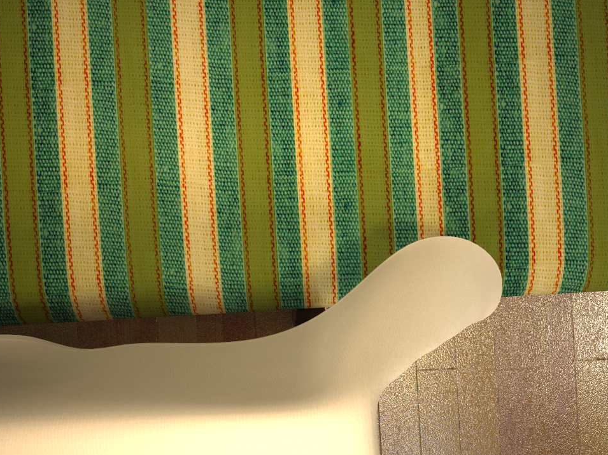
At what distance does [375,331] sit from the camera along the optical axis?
1.99 feet

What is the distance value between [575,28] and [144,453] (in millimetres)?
898

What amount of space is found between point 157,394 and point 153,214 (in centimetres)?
43

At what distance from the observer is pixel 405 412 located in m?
1.27

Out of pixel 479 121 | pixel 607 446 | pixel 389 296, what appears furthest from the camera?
pixel 607 446

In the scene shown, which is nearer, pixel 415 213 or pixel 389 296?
pixel 389 296

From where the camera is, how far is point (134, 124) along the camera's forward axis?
36.5 inches

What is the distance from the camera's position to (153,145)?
93 cm

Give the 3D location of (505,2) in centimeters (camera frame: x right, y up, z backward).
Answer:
(33, 37, -93)

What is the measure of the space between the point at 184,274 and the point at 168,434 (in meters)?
0.44

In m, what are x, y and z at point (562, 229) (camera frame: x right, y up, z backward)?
(0.43, 0.00, -0.93)

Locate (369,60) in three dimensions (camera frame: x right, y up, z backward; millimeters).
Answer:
(108, 275, -927)

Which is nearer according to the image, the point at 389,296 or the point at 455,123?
the point at 389,296

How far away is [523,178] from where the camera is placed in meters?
0.93

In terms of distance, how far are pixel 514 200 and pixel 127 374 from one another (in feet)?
2.14

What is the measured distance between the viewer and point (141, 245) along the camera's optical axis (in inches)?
36.5

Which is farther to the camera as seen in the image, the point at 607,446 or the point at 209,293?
the point at 607,446

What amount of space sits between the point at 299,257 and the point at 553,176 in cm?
44

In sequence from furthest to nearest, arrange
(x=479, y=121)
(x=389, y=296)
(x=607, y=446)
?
(x=607, y=446)
(x=479, y=121)
(x=389, y=296)

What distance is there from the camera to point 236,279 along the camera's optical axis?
3.06 feet

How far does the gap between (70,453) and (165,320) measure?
2.51 feet

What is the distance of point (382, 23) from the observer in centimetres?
93

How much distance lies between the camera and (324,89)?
927 mm
